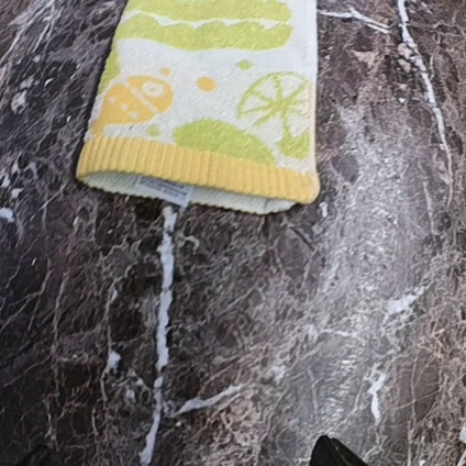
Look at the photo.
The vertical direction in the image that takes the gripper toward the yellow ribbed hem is up.
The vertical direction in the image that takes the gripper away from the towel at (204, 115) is down.
